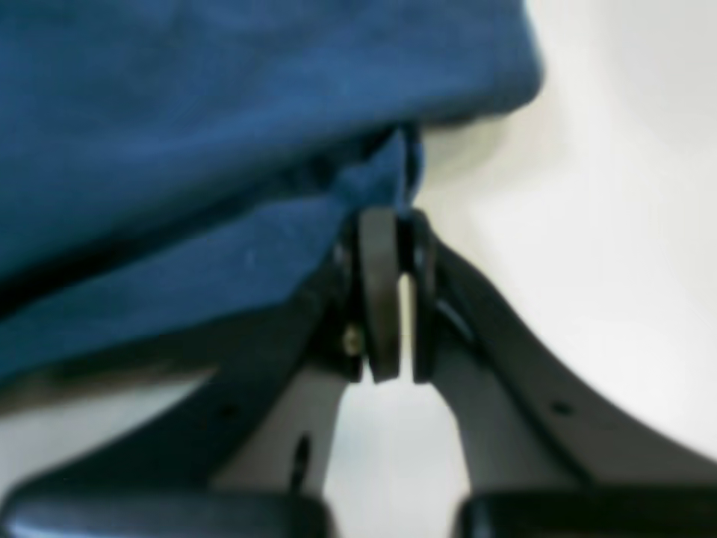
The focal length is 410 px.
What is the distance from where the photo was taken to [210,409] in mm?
59

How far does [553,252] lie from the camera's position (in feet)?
0.483

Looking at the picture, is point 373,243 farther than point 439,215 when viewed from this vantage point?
No

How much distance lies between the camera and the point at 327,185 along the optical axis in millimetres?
149

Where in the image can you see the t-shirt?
[145,150]

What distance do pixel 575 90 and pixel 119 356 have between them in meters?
0.194

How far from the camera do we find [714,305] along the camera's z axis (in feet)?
0.452

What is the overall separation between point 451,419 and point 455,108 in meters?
0.110

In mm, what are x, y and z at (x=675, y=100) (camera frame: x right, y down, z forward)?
(127, -68, 152)

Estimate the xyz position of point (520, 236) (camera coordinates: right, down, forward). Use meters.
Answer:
(0.061, -0.012, 0.149)

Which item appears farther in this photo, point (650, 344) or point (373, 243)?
point (650, 344)

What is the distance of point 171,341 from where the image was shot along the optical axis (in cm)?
14.2

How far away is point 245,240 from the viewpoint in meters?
0.148

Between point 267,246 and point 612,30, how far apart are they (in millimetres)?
165

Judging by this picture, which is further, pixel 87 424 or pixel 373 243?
pixel 87 424

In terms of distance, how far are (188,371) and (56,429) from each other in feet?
0.168

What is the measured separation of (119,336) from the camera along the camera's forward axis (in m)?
0.142

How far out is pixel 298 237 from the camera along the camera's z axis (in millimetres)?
145
